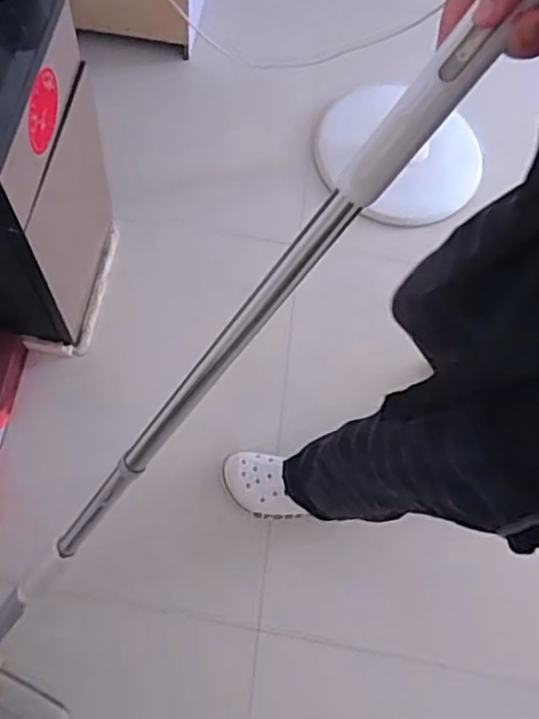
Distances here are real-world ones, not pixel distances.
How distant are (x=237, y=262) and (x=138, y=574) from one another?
2.297 ft

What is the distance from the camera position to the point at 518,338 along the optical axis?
0.492 meters

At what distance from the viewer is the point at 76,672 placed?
1.216 m

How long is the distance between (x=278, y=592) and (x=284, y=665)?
12.3 centimetres

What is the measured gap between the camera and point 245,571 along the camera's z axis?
4.547 ft

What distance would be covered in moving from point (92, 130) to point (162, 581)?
103.0 cm

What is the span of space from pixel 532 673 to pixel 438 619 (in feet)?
0.571

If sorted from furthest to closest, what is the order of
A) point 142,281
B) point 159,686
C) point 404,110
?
point 142,281 → point 159,686 → point 404,110

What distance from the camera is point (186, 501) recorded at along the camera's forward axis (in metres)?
1.415

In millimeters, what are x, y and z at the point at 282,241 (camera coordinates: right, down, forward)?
(26, -292, 1521)

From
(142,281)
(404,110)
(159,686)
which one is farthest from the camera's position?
(142,281)

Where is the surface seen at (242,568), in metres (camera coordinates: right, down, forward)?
(-0.066, 0.412, 1.387)

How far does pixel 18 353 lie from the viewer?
1.284 m

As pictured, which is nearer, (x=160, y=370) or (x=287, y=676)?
(x=287, y=676)

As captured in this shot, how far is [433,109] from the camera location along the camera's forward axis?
344 mm

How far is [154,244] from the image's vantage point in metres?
1.410

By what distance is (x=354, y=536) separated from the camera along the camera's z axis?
1456mm

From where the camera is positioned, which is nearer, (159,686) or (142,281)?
(159,686)

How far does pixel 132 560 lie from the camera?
4.377 feet

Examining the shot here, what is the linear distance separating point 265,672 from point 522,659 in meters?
0.472

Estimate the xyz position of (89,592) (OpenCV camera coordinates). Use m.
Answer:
(-0.353, 0.435, 1.269)

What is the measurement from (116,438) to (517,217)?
3.478 ft
